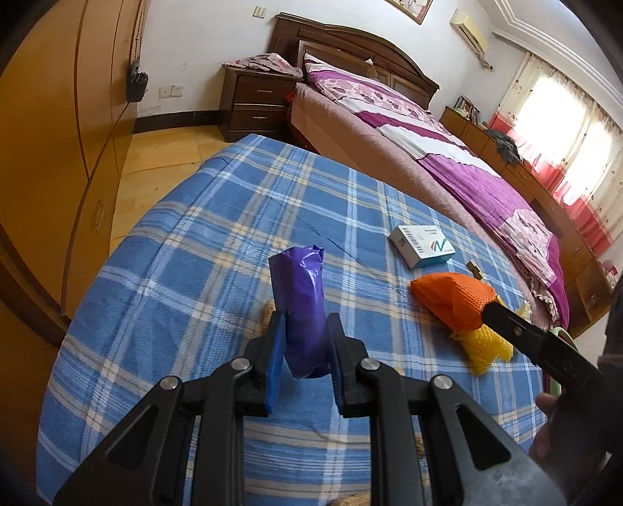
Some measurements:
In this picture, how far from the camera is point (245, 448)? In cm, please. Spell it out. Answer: Ten centimetres
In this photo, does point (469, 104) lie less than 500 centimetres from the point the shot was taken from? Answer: Yes
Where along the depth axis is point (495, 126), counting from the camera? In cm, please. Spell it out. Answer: Two hundred twelve centimetres
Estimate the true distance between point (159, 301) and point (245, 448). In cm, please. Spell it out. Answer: Eleven centimetres
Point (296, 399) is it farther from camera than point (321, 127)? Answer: No
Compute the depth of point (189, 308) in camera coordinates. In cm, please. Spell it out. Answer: Fifteen centimetres
